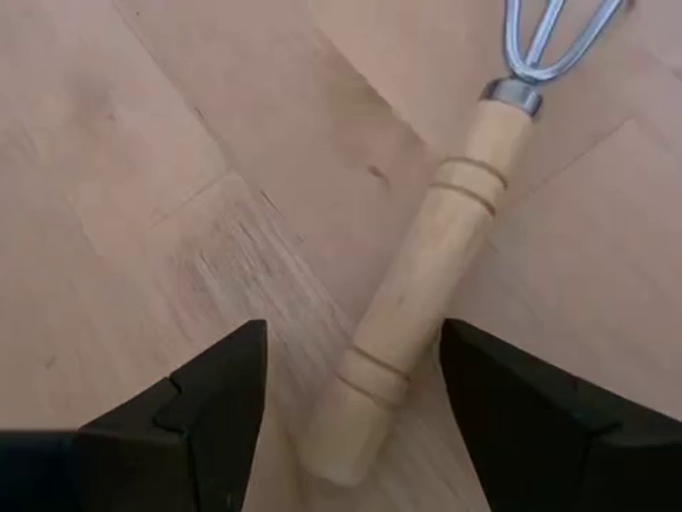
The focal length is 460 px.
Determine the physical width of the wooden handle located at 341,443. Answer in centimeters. approx. 1.6 cm
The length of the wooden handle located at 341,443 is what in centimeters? approx. 9.9 cm
